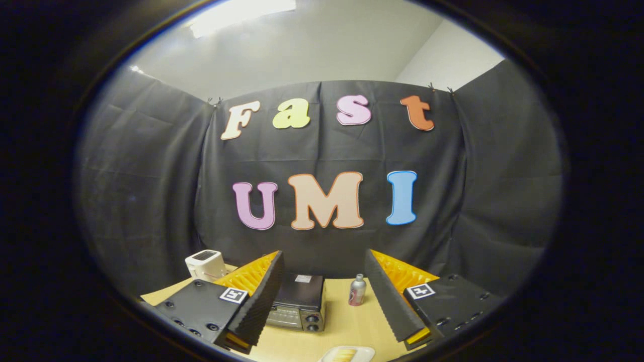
The surface at (397, 168) has a depth from the camera of 0.75 m.
Relative to the camera, the surface at (306, 151) sits at a depth of 0.80 m.
Of the surface at (424, 275) and the surface at (221, 239), the camera is closer to the surface at (424, 275).
The depth of the surface at (289, 154) is 0.81 m.
In the real scene, the surface at (289, 154) and the surface at (295, 187) are separated by 0.20 m, point to point.
From where the picture was taken, the surface at (356, 73) is about 1.50 m away.
In camera coordinates, the surface at (295, 187) has a depth of 0.79 m.
